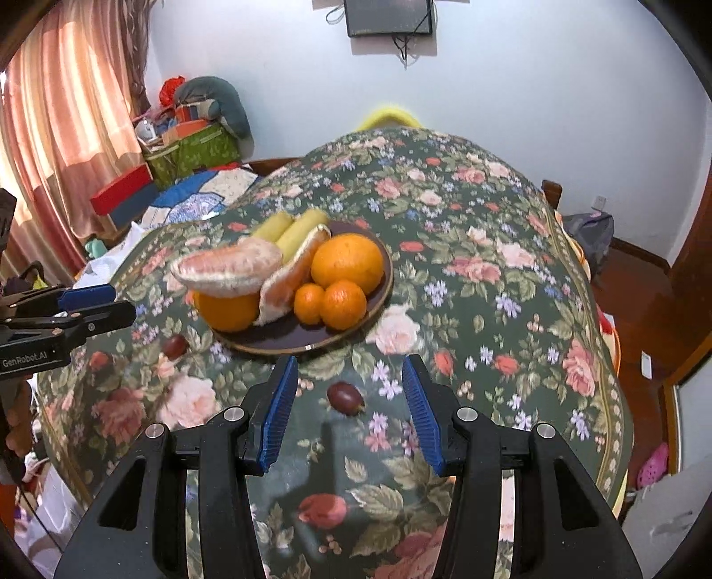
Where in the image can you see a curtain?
[66, 111]

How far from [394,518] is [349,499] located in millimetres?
30

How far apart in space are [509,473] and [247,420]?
0.181 meters

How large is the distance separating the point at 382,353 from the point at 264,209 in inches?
13.16

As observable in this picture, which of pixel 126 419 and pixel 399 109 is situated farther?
pixel 399 109

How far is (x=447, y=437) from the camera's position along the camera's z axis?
6.8 cm

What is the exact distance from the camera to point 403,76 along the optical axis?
0.995m

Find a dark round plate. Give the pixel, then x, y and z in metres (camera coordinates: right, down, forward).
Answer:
[285, 343], at (-0.051, 0.038, 0.216)

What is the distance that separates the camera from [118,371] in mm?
194

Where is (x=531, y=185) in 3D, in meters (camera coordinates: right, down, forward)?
(0.378, -0.228, 0.443)

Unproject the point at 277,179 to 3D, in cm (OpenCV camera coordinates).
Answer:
(-16.3, -26.6, 57.8)

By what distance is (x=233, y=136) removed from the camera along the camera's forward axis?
4.654 feet

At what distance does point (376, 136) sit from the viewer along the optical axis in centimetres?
52.5

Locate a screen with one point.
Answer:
[389,17]

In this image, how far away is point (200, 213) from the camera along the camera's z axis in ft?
2.667

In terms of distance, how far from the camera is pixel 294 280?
22.3cm

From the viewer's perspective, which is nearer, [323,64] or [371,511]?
[371,511]

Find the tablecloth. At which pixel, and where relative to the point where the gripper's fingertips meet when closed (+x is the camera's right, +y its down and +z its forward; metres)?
(489,276), offset (0.146, -0.056, 0.132)

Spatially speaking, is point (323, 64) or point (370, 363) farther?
point (323, 64)

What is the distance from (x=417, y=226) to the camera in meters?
0.348
